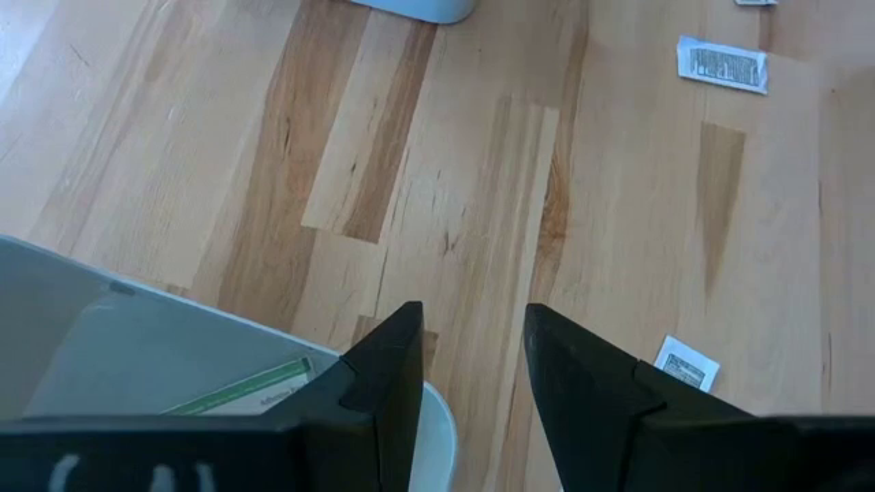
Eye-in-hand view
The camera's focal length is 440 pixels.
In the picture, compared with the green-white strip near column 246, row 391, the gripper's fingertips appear higher.
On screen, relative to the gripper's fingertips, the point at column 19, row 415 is lower.
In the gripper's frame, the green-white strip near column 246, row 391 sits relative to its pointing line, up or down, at 3.4 in down.
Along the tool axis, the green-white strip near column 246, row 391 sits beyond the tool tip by 3.4 in.
